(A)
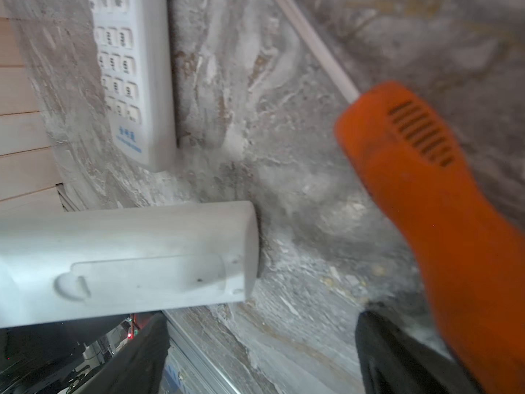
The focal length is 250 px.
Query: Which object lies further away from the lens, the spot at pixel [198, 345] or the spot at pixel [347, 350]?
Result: the spot at pixel [198, 345]
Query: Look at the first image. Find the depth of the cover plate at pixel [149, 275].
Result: about 9.9 cm
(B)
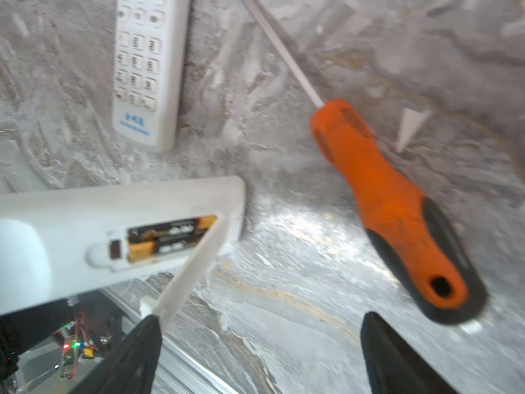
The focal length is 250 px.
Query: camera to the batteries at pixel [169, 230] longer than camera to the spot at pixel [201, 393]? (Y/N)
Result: N
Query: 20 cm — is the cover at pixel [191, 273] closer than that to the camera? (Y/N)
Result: Y
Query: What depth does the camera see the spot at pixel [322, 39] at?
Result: about 11.9 cm
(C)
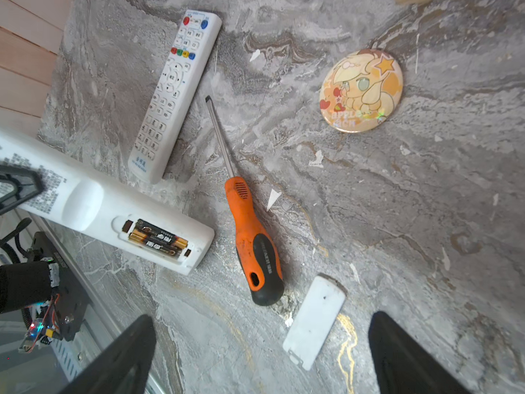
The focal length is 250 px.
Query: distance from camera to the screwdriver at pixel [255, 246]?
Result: about 18.8 cm
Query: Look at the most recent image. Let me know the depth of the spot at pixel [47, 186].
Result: about 17.9 cm
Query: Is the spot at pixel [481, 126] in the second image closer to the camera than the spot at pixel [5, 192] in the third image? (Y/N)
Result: Y
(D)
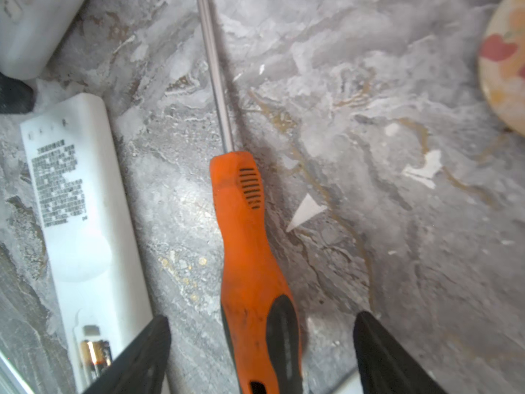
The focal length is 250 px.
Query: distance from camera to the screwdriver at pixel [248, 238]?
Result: about 9.5 cm
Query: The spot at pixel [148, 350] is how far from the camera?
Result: about 7.7 cm
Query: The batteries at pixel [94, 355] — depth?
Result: about 12.7 cm
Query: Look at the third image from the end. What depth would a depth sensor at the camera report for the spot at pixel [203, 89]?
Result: about 15.8 cm
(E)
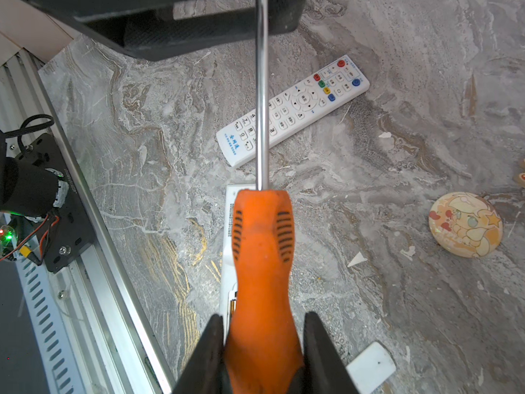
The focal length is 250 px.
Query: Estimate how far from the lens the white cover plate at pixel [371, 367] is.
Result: about 22.4 cm
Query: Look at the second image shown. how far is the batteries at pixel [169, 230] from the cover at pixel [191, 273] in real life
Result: about 2.5 cm
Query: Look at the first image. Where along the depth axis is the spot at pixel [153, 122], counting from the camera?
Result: about 12.1 cm
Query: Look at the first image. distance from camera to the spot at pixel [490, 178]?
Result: about 6.0 cm
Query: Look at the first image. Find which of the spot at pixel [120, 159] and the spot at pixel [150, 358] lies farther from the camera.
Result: the spot at pixel [120, 159]
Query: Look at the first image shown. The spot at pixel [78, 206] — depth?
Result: about 40.9 cm
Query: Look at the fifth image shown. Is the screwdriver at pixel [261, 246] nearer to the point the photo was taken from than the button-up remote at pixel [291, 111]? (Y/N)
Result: Y
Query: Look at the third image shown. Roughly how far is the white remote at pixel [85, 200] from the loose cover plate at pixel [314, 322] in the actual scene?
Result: about 19.6 cm
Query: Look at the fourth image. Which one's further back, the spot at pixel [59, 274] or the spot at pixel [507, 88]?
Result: the spot at pixel [59, 274]
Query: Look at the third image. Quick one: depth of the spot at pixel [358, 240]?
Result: about 17.7 cm
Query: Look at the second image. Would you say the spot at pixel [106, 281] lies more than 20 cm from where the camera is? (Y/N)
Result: N
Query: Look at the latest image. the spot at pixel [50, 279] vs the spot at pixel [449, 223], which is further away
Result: the spot at pixel [50, 279]
